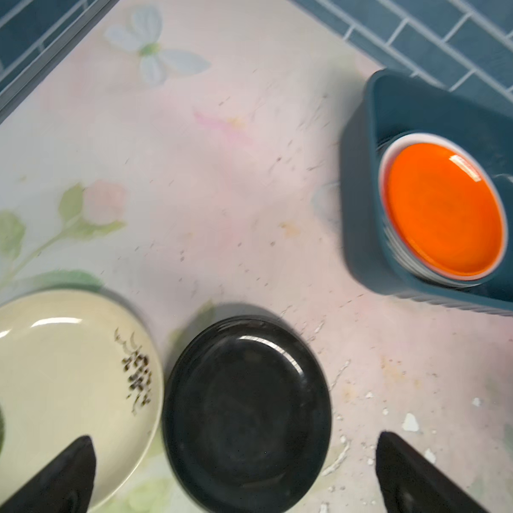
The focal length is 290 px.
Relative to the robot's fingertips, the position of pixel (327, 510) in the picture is lower.
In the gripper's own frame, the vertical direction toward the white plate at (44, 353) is down.
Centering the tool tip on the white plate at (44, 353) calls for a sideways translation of 14.8 cm left.
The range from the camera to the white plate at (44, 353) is 22.7 cm.
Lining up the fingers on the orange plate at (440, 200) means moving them 24.0 cm right and 1.7 cm up.
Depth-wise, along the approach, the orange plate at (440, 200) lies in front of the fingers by 26.7 cm.
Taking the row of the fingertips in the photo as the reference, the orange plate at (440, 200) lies above it.
